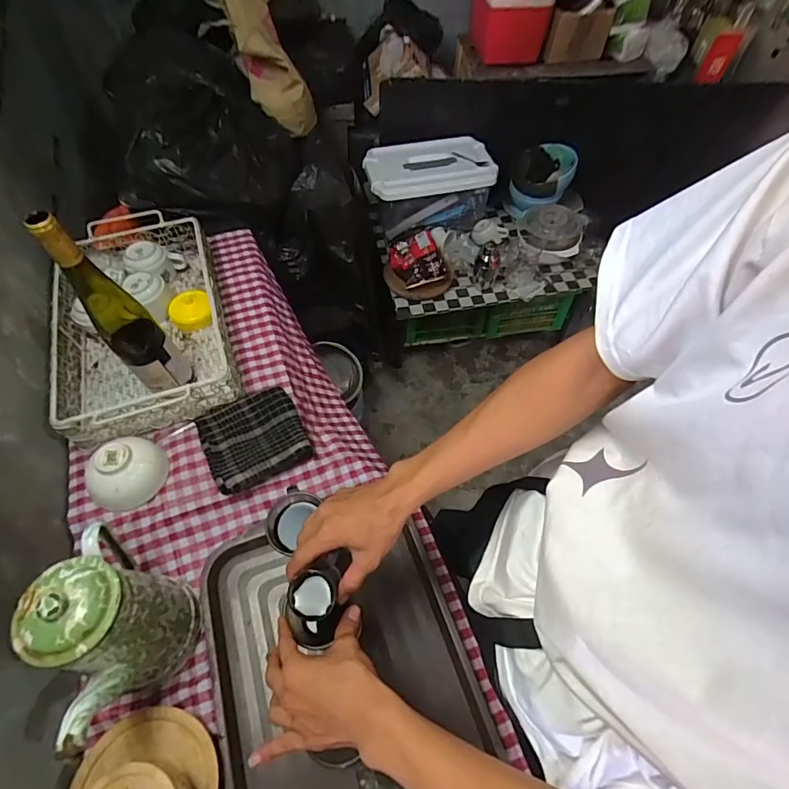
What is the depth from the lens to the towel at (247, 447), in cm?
70.1
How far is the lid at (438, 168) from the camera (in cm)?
133.1
